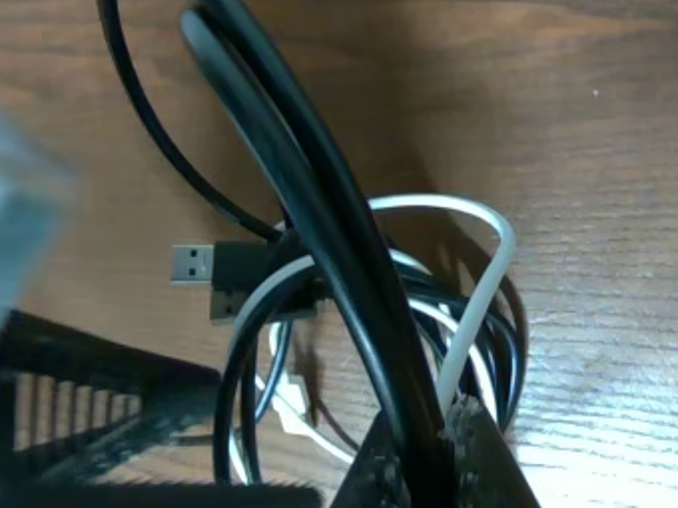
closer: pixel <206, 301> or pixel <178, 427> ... pixel <178, 427>
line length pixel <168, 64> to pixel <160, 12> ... 2 centimetres
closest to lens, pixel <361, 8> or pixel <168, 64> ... pixel <361, 8>
